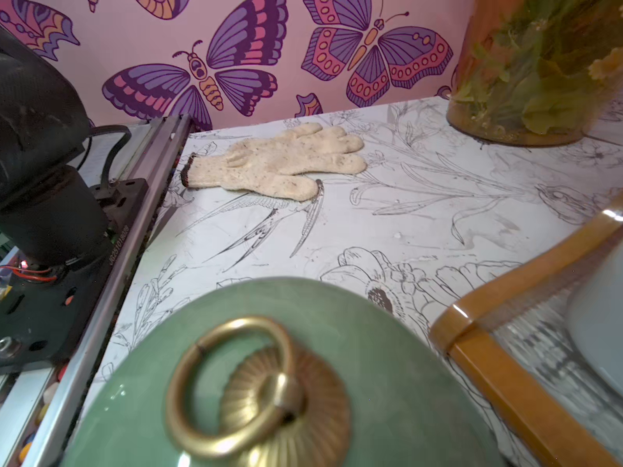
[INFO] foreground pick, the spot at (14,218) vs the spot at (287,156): the spot at (14,218)
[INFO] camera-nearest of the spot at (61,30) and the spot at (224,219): the spot at (224,219)
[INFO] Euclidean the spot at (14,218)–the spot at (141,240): 3.5 in
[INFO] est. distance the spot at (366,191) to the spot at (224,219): 5.7 in
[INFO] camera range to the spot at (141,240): 9.1 in
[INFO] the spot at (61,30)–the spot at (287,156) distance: 15.6 in
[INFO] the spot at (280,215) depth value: 9.9 in
